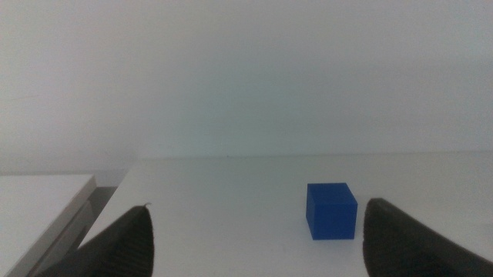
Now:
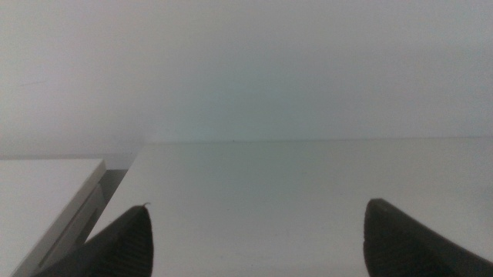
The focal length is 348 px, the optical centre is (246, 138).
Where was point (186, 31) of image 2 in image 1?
[180, 45]
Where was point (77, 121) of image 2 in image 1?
[68, 137]
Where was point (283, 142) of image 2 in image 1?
[278, 157]
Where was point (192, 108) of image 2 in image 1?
[186, 122]
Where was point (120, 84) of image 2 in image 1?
[113, 98]
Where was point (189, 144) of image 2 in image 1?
[183, 159]
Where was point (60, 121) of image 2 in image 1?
[50, 137]
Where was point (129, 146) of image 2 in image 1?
[121, 162]
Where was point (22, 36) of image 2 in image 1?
[15, 50]
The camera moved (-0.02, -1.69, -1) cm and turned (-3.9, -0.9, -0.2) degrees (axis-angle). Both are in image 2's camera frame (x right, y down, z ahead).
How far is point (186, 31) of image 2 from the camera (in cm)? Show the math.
Match in image 1: (180, 45)
Lens distortion: small
Corrected for the turn = (180, 45) rotated by (3.9, 0.9, 0.2) degrees = (185, 19)
Shift in y = 19 - 31 = -12 px
Pixels from centre = 19 - 138 = -119 px
Depth = (focal length * move down - pixels from centre * move ahead) / shift = (348 * (-1.69) - (-119) * (-1)) / (-12) = (-588.12 - 119) / (-12) = -707.12 / (-12) = 58.9 cm
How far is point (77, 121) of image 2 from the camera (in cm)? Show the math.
Match in image 1: (68, 137)
Lens distortion: small
Corrected for the turn = (68, 137) rotated by (3.9, 0.9, 0.2) degrees = (74, 113)
Shift in y = 113 - 121 = -8 px, too small to triangulate
Depth by eye: about 65.9 cm
